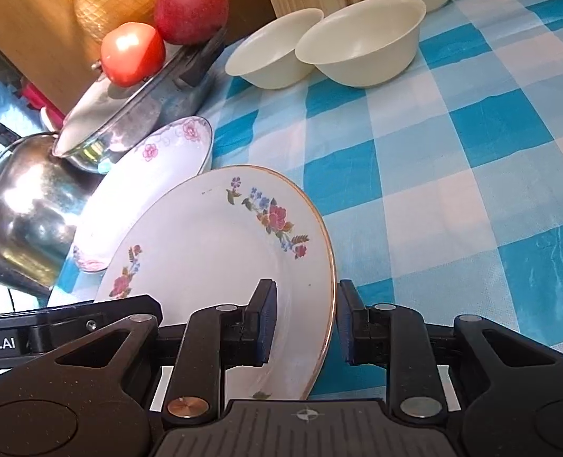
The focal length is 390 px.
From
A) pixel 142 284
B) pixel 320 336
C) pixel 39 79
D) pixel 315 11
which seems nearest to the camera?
pixel 320 336

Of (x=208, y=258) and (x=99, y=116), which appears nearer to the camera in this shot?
(x=208, y=258)

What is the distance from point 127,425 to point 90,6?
0.454m

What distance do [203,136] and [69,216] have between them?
268 mm

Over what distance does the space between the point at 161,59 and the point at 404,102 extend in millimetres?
249

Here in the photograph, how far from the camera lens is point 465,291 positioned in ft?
0.555

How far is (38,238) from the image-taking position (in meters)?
0.470

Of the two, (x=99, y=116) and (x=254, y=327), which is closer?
(x=254, y=327)

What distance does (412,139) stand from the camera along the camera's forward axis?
0.799 feet

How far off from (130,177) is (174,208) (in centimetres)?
22.1

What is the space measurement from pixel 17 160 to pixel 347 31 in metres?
0.459

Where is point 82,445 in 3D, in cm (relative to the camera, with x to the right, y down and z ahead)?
(-3.0, 3.2, 4.7)

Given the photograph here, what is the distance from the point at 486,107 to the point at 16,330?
0.923ft

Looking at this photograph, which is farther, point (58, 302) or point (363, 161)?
point (58, 302)

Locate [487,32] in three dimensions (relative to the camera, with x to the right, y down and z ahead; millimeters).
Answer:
(168, -160, 263)

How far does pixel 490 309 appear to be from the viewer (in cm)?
15.7

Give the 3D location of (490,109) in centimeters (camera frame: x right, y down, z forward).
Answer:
(13.4, -7.5, 22.0)

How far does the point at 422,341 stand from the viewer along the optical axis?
78 mm

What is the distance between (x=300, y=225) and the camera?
0.165m

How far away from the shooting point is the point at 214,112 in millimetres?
434

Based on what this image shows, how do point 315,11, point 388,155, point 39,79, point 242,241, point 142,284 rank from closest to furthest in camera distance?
point 242,241 < point 142,284 < point 388,155 < point 315,11 < point 39,79

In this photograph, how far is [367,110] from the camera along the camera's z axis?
0.286 metres

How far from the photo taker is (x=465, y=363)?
76mm
